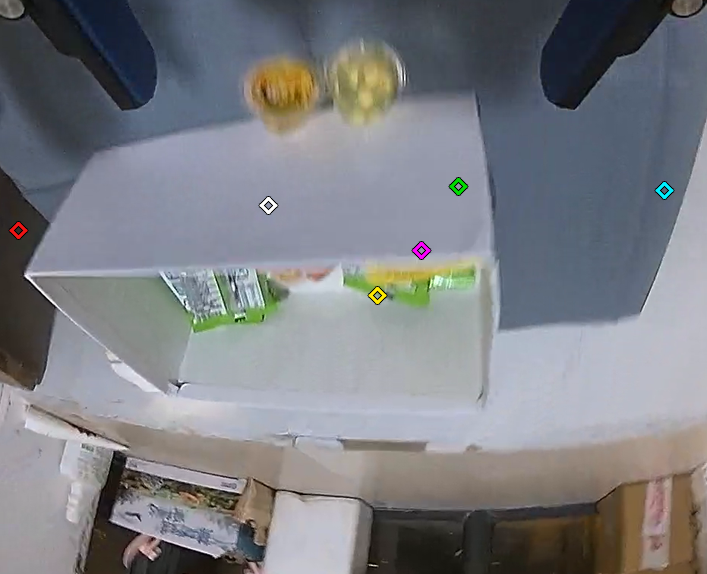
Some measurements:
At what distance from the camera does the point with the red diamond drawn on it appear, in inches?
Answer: 35.5 inches.
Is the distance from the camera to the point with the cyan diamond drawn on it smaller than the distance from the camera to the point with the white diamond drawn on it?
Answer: Nope.
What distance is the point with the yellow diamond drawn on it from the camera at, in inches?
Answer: 16.6 inches.
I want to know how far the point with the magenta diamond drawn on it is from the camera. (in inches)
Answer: 7.5 inches.
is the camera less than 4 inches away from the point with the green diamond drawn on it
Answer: Nope.
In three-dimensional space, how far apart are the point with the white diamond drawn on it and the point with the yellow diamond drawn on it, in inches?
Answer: 8.2 inches.
